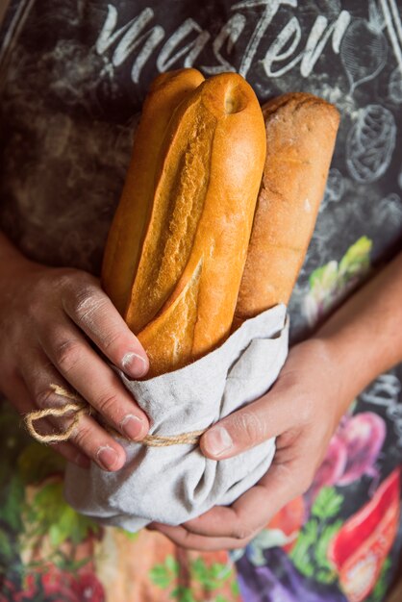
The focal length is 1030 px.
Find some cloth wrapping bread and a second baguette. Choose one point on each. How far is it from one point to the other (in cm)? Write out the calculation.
Cloth wrapping bread: pixel (182, 413), depth ≈ 73.7 cm
Second baguette: pixel (287, 198), depth ≈ 77.3 cm
Gap across the image ≈ 17.5 cm
Depth gap = 77.3 − 73.7 = 3.6 cm
Straight-line distance = √(gap across the image² + depth gap²) = √(17.5² + 3.6²) = 17.9 cm
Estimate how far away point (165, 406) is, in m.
0.730
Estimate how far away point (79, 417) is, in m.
0.750
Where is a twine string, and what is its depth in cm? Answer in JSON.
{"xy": [87, 410], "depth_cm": 76.0}
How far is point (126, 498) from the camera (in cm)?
75.5
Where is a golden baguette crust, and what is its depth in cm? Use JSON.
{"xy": [200, 223], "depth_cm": 71.3}
